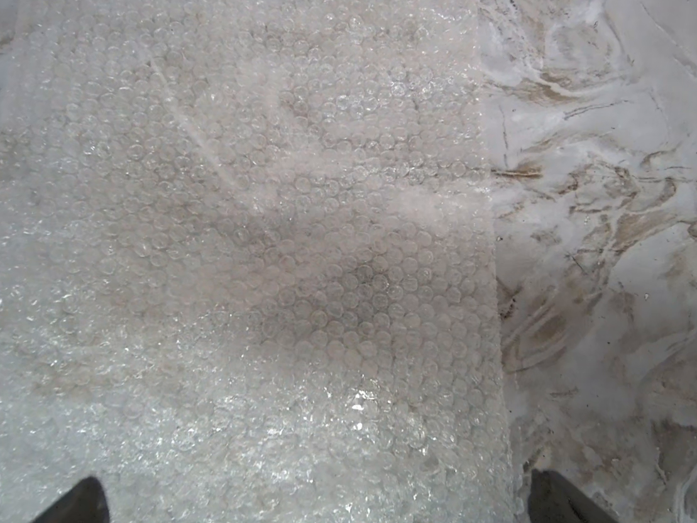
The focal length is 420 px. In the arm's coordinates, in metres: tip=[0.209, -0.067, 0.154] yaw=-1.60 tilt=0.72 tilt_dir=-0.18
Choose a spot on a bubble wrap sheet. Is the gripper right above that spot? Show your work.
Bubble wrap sheet: at (231, 342)
Spot straight below the gripper: (291, 409)
Error right in the picture ≈ -0.035 m
Error up in the picture ≈ 0.034 m
Picture right, in the arm's axes = (cos(yaw), sin(yaw)) = (cos(-1.60), sin(-1.60)) = (-0.029, -1.000)
Picture up, in the arm's axes = (-sin(yaw), cos(yaw)) = (1.000, -0.029)
Move = error right × picture right + error up × picture up = -0.035 × (-0.029, -1.000) + 0.034 × (1.000, -0.029) = (0.035, 0.034) m
Goal = tip + move = (0.209, -0.067) + (0.035, 0.034) = (0.244, -0.033) m
Distance to move = √(0.035² + 0.034²) = 0.049 m
Lined up (within 0.02 m)? 0.049 ≥ 0.02, so no
